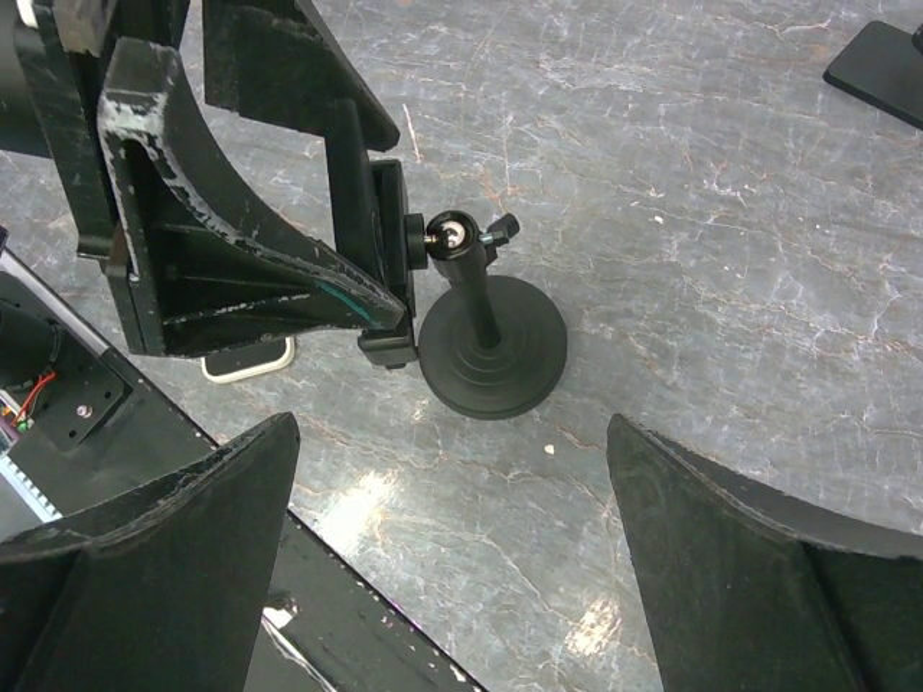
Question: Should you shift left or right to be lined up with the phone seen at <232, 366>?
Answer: In this image, the phone seen at <232, 366> sits on the gripper's left.

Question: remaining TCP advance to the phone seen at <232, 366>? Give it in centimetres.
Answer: The phone seen at <232, 366> lies ahead of the gripper tips, along the gripper axis, by 19.9 cm.

